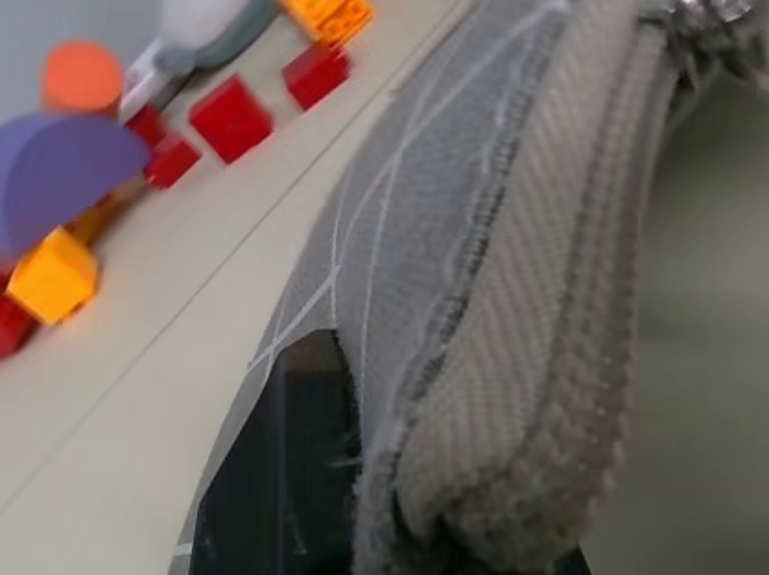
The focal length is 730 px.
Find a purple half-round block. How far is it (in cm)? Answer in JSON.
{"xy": [45, 166], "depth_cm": 37.1}
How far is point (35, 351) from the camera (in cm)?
37.3
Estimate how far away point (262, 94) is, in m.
0.417
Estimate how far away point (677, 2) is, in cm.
6.2
